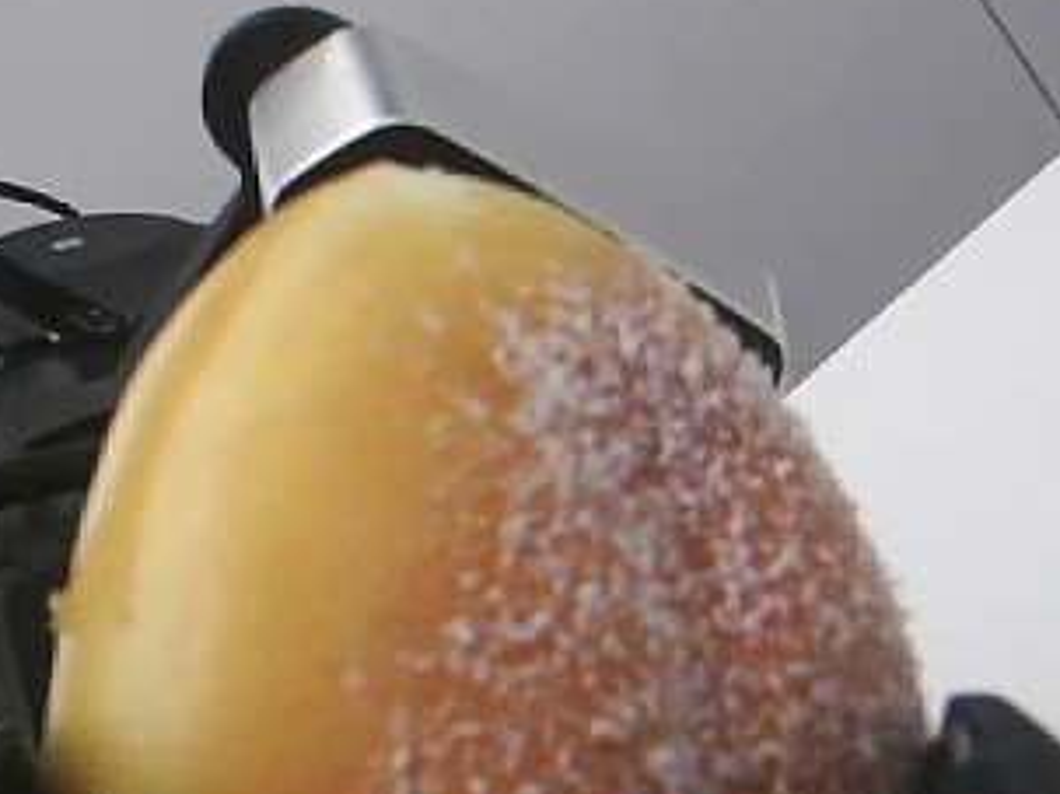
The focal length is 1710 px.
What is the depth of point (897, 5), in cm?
131.6
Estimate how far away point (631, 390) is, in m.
0.11
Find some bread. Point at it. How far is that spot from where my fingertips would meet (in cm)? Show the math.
Where the fingertips would meet: at (471, 750), depth: about 12.1 cm
Bread: at (484, 750), depth: about 10.0 cm
Ahead = object depth - fingertip depth = 10.0 - 12.1 = -2.1 cm
Right of the fingertips: about 0.1 cm
Down from the fingertips: about -0.4 cm
Straight-line distance = sqrt(ahead^2 + right^2 + down^2) = sqrt((-2.1)^2 + 0.1^2 + (-0.4)^2) = 2.1 cm
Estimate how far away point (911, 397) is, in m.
0.77
